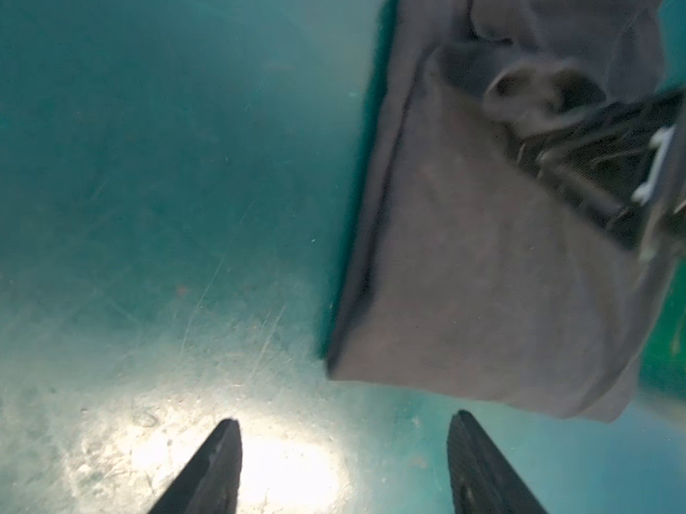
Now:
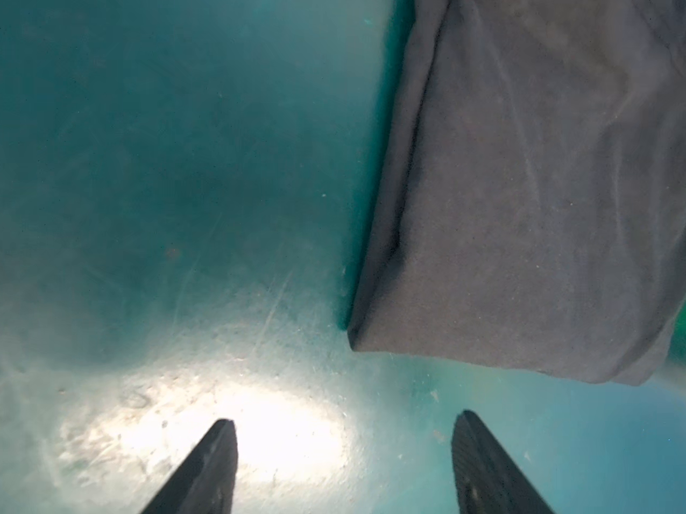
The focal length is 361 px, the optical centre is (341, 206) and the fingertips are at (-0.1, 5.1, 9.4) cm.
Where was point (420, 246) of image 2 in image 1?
[388, 285]
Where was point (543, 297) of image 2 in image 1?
[505, 332]
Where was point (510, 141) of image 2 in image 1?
[469, 194]
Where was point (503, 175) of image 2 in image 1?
[463, 223]
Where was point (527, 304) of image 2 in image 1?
[489, 338]
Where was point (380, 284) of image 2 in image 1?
[352, 318]
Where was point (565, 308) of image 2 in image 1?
[527, 343]
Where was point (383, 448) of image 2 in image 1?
[368, 472]
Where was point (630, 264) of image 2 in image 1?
[591, 303]
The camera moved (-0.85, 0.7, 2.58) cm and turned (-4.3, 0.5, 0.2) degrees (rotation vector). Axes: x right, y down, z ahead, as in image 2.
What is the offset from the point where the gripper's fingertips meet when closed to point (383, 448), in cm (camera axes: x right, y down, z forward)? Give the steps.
Same point in image 1: (368, 472)
Lens distortion: small
Corrected for the turn = (368, 472) rotated by (4.3, -0.5, -0.2) degrees = (364, 432)
Parallax in x = 364 - 383 = -19 px
Pixels from centre = 364 - 341 = 23 px
Depth = (focal length · move right - pixels from centre · move ahead) / parallax = (361 · (-0.85) - 23 · 2.58) / (-19) = (-306.85 - 59.34) / (-19) = -366.19 / (-19) = 19.3 cm
Right of the camera ≈ 2.3 cm
Down from the camera ≈ 12.1 cm
Offset = (right, down, depth) - fingertips = (2.3, 12.1, 19.3) - (-0.1, 5.1, 9.4) = (2.4, 7.0, 9.9) cm
Between the fingers? no
